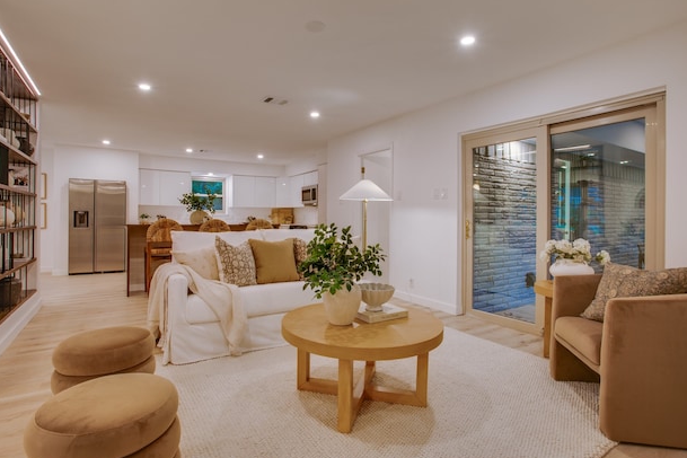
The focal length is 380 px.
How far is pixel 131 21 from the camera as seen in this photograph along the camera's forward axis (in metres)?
2.55

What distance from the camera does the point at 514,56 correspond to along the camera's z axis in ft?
10.2

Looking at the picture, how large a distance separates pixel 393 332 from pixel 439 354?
1121 millimetres

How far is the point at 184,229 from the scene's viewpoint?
556cm

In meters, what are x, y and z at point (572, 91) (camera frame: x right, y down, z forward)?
(1.92, -1.15, 3.17)

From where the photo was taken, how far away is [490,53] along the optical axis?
3.04 m

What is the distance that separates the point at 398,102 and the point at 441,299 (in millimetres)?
2326

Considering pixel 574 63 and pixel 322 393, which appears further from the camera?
pixel 574 63

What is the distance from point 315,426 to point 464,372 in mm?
1191

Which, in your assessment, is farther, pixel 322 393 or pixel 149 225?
pixel 149 225

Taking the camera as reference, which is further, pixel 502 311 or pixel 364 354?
pixel 502 311

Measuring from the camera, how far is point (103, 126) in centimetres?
547

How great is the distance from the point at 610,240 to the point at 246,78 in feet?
11.6

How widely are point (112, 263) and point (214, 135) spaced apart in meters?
3.32

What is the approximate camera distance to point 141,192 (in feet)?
25.2

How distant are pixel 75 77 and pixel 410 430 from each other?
415cm

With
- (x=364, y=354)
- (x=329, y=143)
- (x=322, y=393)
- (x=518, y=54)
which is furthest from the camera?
(x=329, y=143)

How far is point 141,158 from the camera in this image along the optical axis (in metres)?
7.71

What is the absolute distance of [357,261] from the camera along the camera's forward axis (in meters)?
2.15

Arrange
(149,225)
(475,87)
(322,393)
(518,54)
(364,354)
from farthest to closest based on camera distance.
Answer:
(149,225), (475,87), (518,54), (322,393), (364,354)

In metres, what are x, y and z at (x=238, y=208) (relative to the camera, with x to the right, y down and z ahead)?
(-2.51, -0.50, 8.96)

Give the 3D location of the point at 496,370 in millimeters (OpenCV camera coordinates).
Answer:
(1076, 994, 2649)

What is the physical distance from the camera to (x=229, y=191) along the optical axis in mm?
8851
